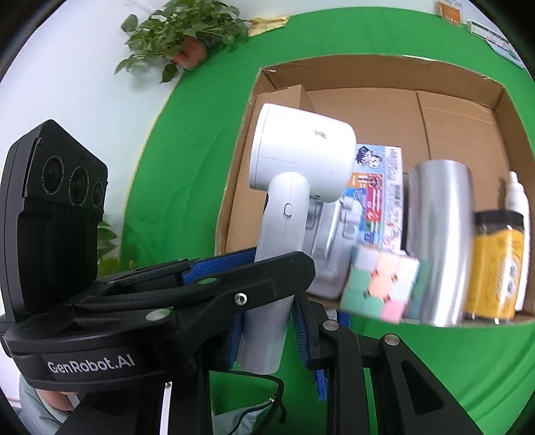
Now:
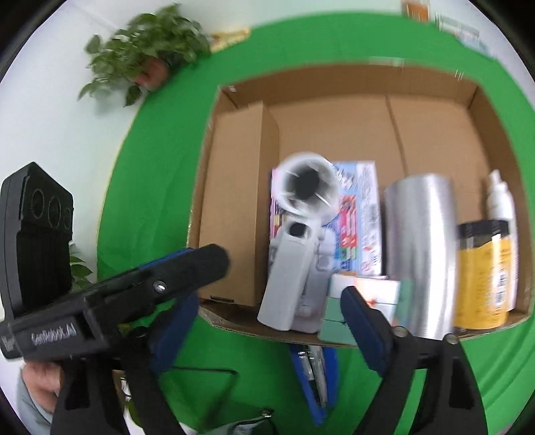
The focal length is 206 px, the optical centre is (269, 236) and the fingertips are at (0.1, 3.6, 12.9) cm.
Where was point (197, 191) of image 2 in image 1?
[235, 159]
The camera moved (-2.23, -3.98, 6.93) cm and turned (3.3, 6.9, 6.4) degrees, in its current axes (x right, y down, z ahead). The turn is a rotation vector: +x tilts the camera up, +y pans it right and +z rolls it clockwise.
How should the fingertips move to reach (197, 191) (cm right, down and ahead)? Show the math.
Match in image 1: (235, 159)
Lens distortion: too large to triangulate
Estimated depth: about 22.8 cm
Right of the camera: about -8.5 cm
Down from the camera: about -5.4 cm
From the fingertips = (right, down, depth) - fingertips = (-8.5, -5.4, 22.8) - (0.1, 3.6, 12.9) = (-8.6, -9.0, 9.9) cm
Would closing now pinch that exact spot? no
